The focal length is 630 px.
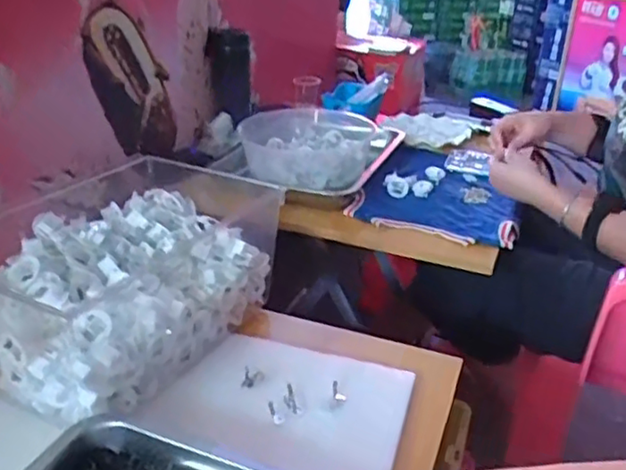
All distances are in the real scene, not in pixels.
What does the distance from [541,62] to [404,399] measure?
2402mm

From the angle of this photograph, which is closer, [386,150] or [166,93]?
[166,93]

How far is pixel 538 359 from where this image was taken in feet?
3.446

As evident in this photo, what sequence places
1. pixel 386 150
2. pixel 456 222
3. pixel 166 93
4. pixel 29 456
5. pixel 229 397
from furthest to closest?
1. pixel 386 150
2. pixel 166 93
3. pixel 456 222
4. pixel 229 397
5. pixel 29 456

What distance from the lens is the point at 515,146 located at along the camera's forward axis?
1.113m

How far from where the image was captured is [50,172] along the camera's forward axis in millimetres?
917

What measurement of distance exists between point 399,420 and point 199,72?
82.3cm

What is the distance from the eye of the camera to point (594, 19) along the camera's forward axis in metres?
2.290

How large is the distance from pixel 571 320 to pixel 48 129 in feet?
3.077

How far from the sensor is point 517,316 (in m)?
1.147

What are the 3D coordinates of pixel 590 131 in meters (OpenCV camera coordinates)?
(0.496, -0.184, 1.119)

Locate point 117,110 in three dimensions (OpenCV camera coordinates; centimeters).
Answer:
(-32.1, -20.4, 102.8)

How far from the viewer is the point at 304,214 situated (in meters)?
1.005

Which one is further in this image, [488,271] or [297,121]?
[297,121]

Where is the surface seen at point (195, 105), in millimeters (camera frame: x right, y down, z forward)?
(-228, -249, 1210)

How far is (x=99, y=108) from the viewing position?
992mm

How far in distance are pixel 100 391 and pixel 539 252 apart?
79.0 cm

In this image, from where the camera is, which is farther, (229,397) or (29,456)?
(229,397)

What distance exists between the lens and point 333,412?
61.5 cm

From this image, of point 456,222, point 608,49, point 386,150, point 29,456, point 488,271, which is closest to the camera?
point 29,456

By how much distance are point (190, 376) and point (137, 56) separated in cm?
61.6

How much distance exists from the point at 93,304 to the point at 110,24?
538mm

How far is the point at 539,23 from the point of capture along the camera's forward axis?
265.6 cm
